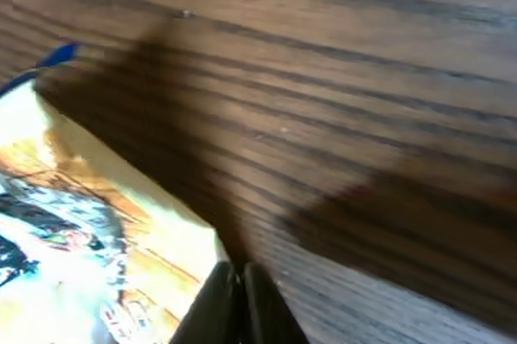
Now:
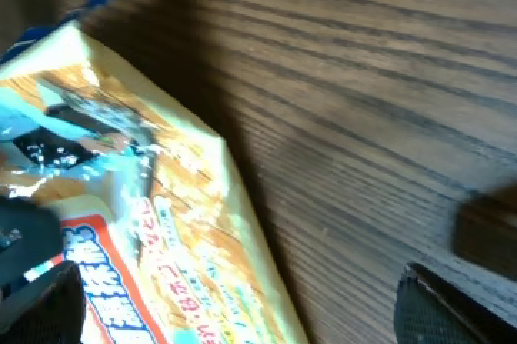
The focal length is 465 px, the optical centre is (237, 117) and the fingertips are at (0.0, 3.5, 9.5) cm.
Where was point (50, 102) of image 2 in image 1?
out of view
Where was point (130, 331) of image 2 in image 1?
out of view
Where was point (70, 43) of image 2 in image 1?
[22, 113]
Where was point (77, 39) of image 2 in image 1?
[34, 107]
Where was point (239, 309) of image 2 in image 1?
out of view
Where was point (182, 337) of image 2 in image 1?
out of view
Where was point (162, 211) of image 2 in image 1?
[142, 325]
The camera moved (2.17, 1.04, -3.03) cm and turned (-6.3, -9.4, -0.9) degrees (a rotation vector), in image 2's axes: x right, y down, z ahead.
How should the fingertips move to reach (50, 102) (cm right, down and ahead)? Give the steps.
Match in image 1: out of view, so can't triangulate
Estimated depth ≈ 13.9 cm
Right of the camera = (x − centre x) × depth ÷ focal length = (50 − 237) × 13.9 ÷ 465 = -5.6 cm
Down from the camera = (y − centre y) × depth ÷ focal length = (102 − 117) × 13.9 ÷ 465 = -0.4 cm
From the fingertips = (right, down, depth) − fingertips = (-5.6, -0.4, 13.9) − (0.0, 3.5, 9.5) = (-5.6, -3.9, 4.4) cm
Would the fingertips close on that exact spot? no
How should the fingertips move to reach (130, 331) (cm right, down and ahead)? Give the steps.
Match in image 1: out of view, so can't triangulate
Estimated depth ≈ 17.5 cm
Right of the camera = (x − centre x) × depth ÷ focal length = (130 − 237) × 17.5 ÷ 465 = -4.0 cm
Down from the camera = (y − centre y) × depth ÷ focal length = (331 − 117) × 17.5 ÷ 465 = 8.1 cm
From the fingertips = (right, down, depth) − fingertips = (-4.0, 8.1, 17.5) − (0.0, 3.5, 9.5) = (-4.0, 4.6, 8.0) cm
Would the fingertips close on that exact spot? no
